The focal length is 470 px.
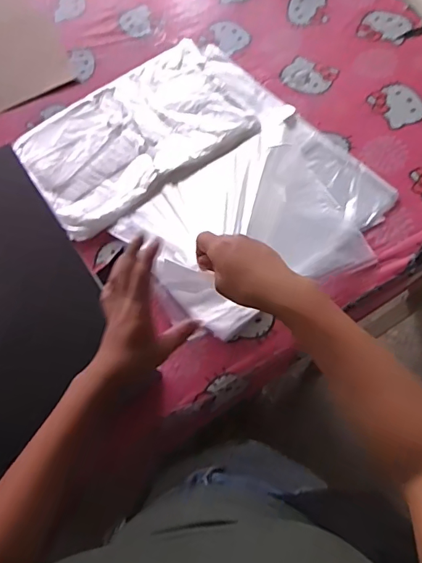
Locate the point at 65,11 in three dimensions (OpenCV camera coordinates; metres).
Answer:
(-0.261, -0.483, 0.825)

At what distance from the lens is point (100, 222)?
25.14 inches

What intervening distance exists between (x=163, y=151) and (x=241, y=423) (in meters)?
0.729

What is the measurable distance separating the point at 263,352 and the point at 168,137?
34.3 cm

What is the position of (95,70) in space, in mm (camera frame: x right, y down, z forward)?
(-191, -349, 766)

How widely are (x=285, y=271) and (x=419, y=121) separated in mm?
398

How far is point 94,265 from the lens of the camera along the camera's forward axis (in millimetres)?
629

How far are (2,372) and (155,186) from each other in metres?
0.350

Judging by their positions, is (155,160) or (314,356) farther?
(155,160)

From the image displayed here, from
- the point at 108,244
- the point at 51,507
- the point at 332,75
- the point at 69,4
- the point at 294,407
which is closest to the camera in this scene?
the point at 51,507

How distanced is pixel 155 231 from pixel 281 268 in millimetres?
233

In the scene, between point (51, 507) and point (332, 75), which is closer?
point (51, 507)

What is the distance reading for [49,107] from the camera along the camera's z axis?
2.440 ft

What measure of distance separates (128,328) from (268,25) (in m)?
0.603

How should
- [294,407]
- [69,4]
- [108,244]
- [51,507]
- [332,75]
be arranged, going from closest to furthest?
[51,507], [108,244], [332,75], [69,4], [294,407]

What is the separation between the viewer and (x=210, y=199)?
62.6 cm

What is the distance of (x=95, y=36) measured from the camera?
0.789 metres

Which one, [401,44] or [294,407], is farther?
[294,407]

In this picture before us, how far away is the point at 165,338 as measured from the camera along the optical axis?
1.528 feet

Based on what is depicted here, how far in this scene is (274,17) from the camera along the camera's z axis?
78.6cm

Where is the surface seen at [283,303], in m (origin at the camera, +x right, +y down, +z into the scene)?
(0.069, 0.021, 0.444)

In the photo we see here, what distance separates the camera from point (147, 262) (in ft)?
1.507

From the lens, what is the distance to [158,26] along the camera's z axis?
79.5cm
